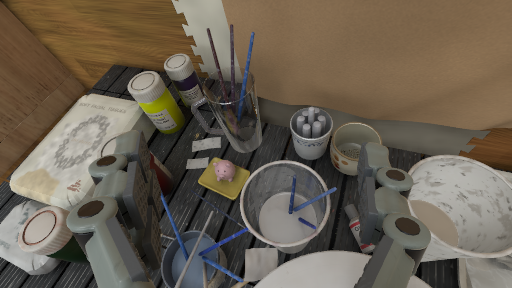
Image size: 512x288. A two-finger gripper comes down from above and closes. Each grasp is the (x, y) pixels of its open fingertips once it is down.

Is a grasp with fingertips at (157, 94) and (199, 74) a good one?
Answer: No

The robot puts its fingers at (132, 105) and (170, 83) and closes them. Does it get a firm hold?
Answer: Yes

